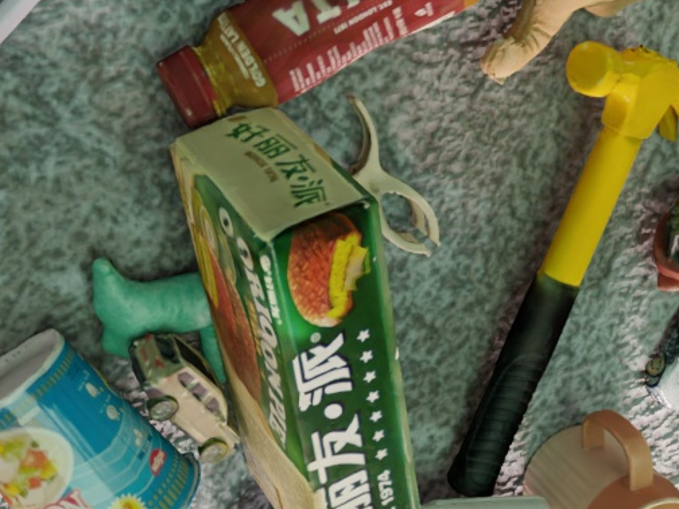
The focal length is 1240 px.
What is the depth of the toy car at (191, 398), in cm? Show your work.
Edge pixels: (145, 334), (219, 461)
Real span ~ 8.0 cm
Apparent span = sqrt((219 - 145)**2 + (461 - 334)**2) = 147 px
Depth = focal length * real span / apparent span = 1240 * 8.0 / 147 = 67.5 cm
